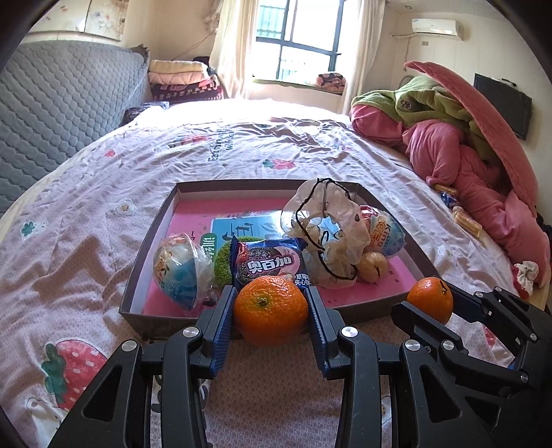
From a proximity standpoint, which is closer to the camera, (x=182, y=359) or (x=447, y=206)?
(x=182, y=359)

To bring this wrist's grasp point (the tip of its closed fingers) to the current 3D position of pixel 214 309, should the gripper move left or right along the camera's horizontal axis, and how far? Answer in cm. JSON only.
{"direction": "left", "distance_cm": 2.9}

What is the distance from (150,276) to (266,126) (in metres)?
0.634

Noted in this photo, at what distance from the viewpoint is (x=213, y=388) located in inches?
4.66

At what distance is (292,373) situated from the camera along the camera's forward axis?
0.443ft

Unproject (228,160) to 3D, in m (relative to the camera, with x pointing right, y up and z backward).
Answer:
(-0.095, 0.163, -0.430)

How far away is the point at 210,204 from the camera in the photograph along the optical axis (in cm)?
30.1

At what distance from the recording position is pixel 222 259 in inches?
7.40

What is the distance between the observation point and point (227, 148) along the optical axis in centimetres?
47.7

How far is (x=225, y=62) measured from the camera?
177.2 centimetres

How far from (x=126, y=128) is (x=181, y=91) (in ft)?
3.629

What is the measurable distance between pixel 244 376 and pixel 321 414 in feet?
0.216

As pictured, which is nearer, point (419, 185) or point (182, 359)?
point (182, 359)

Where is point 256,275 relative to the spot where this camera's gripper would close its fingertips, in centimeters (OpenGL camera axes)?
(-1.1, 0.7, -1.9)

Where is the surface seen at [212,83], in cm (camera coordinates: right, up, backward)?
(-51.1, 129.9, -141.1)

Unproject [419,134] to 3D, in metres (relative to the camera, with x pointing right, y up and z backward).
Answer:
(0.515, 0.356, -0.553)

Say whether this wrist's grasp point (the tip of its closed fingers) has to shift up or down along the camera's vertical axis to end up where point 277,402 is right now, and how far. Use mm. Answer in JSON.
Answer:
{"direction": "down", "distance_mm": 83}

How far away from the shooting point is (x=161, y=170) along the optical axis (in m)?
0.361

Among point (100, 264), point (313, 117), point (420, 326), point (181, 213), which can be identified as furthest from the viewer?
point (313, 117)

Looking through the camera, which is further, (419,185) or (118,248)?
(419,185)

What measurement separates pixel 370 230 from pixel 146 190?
33.6cm

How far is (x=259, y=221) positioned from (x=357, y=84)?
9.904ft

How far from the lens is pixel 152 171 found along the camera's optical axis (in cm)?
35.7

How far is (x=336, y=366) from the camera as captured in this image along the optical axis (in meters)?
0.064

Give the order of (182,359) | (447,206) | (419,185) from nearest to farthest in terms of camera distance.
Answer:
(182,359), (447,206), (419,185)

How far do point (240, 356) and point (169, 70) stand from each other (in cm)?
194.7

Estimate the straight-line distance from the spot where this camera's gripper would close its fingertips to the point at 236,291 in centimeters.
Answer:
2.5
